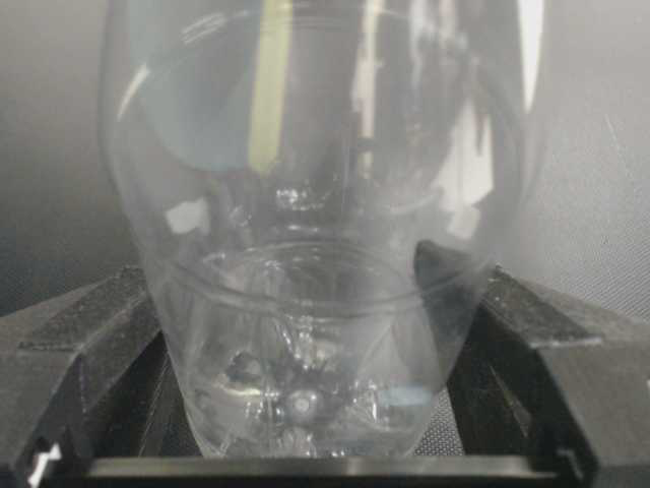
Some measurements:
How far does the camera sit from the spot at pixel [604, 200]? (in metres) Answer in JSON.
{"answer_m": 0.178}
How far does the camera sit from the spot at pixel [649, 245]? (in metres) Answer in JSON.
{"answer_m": 0.170}
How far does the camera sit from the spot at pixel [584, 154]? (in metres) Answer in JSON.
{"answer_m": 0.186}
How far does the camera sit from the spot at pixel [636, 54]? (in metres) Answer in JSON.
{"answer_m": 0.204}
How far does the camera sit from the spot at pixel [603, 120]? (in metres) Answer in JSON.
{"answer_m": 0.192}
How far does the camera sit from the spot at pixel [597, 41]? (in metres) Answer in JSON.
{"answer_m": 0.210}
